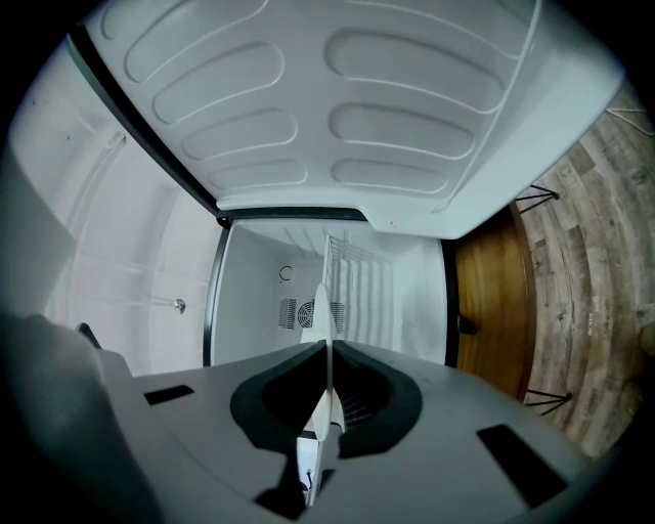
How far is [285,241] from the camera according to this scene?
0.355 metres

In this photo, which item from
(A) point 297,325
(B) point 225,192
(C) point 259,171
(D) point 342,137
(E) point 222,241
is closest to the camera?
(D) point 342,137

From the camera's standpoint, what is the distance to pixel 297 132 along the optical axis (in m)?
0.130

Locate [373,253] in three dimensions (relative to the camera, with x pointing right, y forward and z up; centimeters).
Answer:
(11.4, 38.9, 2.4)

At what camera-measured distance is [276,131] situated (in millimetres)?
129

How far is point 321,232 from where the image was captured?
1.006 ft

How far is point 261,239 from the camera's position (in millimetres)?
356

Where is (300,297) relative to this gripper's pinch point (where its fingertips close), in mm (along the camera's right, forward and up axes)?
(-70, 304, -41)

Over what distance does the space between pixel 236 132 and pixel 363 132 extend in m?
0.138

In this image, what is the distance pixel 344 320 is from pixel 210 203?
0.400 metres

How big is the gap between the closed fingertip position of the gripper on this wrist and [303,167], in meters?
0.184

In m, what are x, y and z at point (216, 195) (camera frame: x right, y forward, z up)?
(-0.195, 0.222, 0.116)

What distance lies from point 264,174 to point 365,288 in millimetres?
351

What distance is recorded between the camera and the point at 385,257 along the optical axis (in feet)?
1.328

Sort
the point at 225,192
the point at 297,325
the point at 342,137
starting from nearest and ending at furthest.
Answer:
1. the point at 342,137
2. the point at 225,192
3. the point at 297,325

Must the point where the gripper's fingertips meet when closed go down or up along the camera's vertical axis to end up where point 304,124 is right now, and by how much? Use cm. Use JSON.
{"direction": "up", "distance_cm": 19.0}

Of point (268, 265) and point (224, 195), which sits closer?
point (224, 195)

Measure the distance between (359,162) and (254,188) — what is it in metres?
0.157

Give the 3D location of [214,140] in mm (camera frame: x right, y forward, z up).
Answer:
(-138, 132, 148)

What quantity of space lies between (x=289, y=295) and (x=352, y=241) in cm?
22.7

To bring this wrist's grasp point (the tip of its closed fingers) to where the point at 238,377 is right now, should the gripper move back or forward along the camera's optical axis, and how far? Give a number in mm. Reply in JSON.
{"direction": "back", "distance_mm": 57}

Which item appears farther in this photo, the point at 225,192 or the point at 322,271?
the point at 322,271

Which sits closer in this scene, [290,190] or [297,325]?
[290,190]

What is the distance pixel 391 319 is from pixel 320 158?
39.7 centimetres

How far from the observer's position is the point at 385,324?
38.6 centimetres

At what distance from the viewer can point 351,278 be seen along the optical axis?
0.419m

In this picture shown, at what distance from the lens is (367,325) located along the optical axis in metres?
0.390
